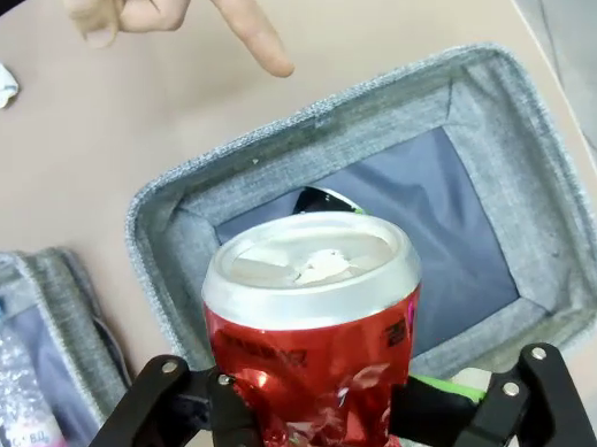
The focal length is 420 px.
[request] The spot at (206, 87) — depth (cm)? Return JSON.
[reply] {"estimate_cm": 32.9}
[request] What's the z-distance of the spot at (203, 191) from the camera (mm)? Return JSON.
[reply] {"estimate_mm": 298}
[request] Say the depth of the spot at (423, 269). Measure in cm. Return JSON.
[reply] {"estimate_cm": 31.5}
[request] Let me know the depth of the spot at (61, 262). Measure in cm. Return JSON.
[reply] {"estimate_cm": 28.4}
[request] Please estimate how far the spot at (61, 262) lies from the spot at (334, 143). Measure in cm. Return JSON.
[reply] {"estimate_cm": 22.9}
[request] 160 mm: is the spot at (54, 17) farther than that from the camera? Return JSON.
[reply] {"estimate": true}
